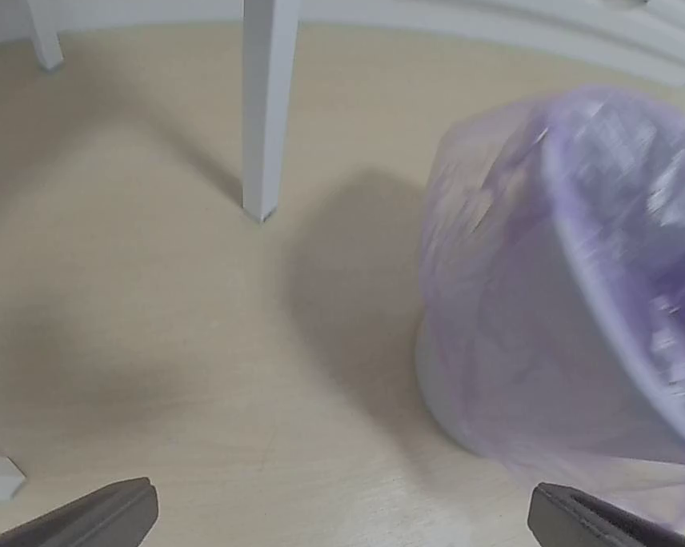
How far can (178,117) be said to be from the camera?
44.7 centimetres

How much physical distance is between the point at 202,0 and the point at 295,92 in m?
0.207

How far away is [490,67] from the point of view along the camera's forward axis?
620mm

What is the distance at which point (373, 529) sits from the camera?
30.3 centimetres

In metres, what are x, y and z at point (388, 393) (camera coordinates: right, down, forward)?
(0.041, 0.105, 0.357)

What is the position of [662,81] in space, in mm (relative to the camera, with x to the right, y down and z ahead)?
(759, -463, 785)

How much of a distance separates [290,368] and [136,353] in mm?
133

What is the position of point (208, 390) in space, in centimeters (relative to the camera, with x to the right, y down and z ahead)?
(-11.1, 9.7, 32.7)

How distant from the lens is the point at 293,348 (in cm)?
35.7

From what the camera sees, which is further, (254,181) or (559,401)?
(254,181)

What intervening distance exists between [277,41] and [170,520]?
1.146 feet

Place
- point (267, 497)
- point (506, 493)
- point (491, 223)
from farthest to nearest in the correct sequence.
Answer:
point (506, 493) → point (267, 497) → point (491, 223)

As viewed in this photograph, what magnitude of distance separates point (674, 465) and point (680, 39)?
958mm

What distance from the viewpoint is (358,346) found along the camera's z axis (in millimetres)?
370

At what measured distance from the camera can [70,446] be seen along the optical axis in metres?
0.282

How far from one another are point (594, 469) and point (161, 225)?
39.4 centimetres

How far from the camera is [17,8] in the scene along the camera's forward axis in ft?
1.371

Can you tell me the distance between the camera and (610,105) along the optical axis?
0.214 m

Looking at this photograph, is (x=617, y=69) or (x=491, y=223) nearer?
(x=491, y=223)

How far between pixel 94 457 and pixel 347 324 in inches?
9.67

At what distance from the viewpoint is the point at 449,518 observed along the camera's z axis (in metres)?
0.317

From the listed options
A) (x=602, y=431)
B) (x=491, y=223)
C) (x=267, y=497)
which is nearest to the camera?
(x=602, y=431)
